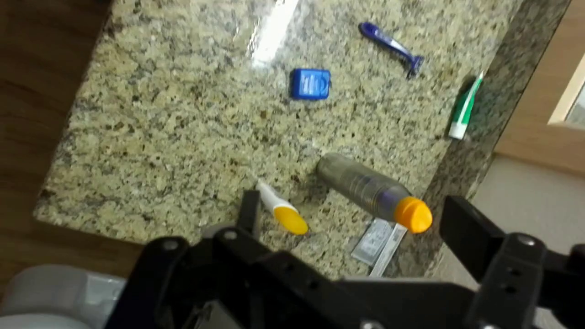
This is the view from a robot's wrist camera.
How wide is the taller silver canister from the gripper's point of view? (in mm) Probably around 47 mm.
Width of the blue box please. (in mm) My estimate is 56 mm.
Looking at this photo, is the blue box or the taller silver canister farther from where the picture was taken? The more distant is the blue box.
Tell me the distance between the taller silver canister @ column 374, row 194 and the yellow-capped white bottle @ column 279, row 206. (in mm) Roughly 112 mm.
